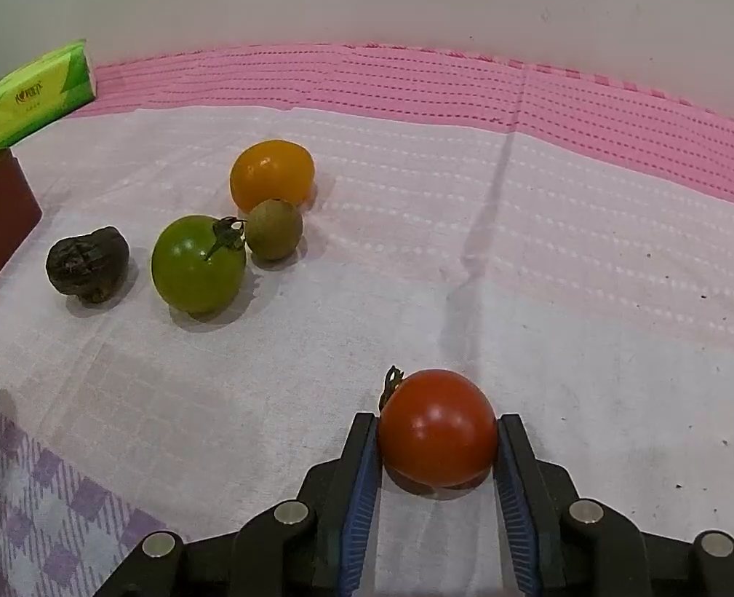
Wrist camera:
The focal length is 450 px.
[request] How much distance separates the camera from pixel (423, 38)? Give it in cm.
[reply] 34.9 centimeters
[request] How much distance separates the camera from pixel (458, 90)? Give it in cm.
[reply] 29.0 centimeters
[request] How much distance separates the camera from pixel (535, 19)? Give it in cm.
[reply] 30.4 centimeters
[request] How much distance separates the camera from pixel (543, 500)? Give it in cm.
[reply] 7.6 centimeters
[request] How much distance separates the camera from pixel (728, 116)? Give it in cm.
[reply] 28.2 centimeters
